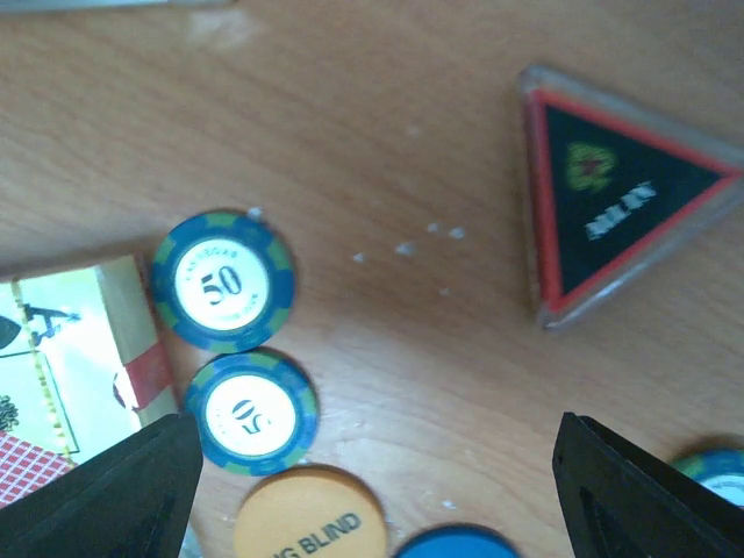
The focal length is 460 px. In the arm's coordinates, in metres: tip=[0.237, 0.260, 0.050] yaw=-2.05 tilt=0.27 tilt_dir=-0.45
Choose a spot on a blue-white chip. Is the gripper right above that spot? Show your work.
Blue-white chip: at (251, 400)
Spot straight below the gripper: (379, 369)
Offset right in the picture ~ -0.038 m
Offset up in the picture ~ -0.010 m
Picture right, in the arm's axes = (cos(yaw), sin(yaw)) = (cos(-2.05), sin(-2.05)) = (-0.461, -0.887)
Picture up, in the arm's axes = (-sin(yaw), cos(yaw)) = (0.887, -0.461)
Move = offset right * picture right + offset up * picture up = -0.038 * (-0.461, -0.887) + (-0.010) * (0.887, -0.461) = (0.009, 0.038) m
Target = tip + move = (0.237, 0.260) + (0.009, 0.038) = (0.246, 0.298) m
Distance to move = sqrt(0.009**2 + 0.038**2) = 0.039 m
Lined up (within 0.02 m)? 0.039 >= 0.02, so no
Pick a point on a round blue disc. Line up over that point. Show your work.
Round blue disc: at (463, 541)
Spot straight below the gripper: (379, 369)
Offset right in the picture ~ 0.026 m
Offset up in the picture ~ -0.057 m
Picture right, in the arm's axes = (cos(yaw), sin(yaw)) = (cos(-2.05), sin(-2.05)) = (-0.461, -0.887)
Picture up, in the arm's axes = (-sin(yaw), cos(yaw)) = (0.887, -0.461)
Move = offset right * picture right + offset up * picture up = 0.026 * (-0.461, -0.887) + (-0.057) * (0.887, -0.461) = (-0.063, 0.003) m
Target = tip + move = (0.237, 0.260) + (-0.063, 0.003) = (0.174, 0.263) m
Distance to move = sqrt((-0.063)**2 + 0.003**2) = 0.063 m
Lined up already (within 0.02 m)? 0.063 >= 0.02, so no
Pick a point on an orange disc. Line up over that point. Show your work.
Orange disc: at (319, 512)
Spot straight below the gripper: (379, 369)
Offset right in the picture ~ -0.019 m
Offset up in the picture ~ -0.047 m
Picture right, in the arm's axes = (cos(yaw), sin(yaw)) = (cos(-2.05), sin(-2.05)) = (-0.461, -0.887)
Picture up, in the arm's axes = (-sin(yaw), cos(yaw)) = (0.887, -0.461)
Move = offset right * picture right + offset up * picture up = -0.019 * (-0.461, -0.887) + (-0.047) * (0.887, -0.461) = (-0.033, 0.039) m
Target = tip + move = (0.237, 0.260) + (-0.033, 0.039) = (0.204, 0.299) m
Distance to move = sqrt((-0.033)**2 + 0.039**2) = 0.051 m
Lined up already (within 0.02 m)? 0.051 >= 0.02, so no
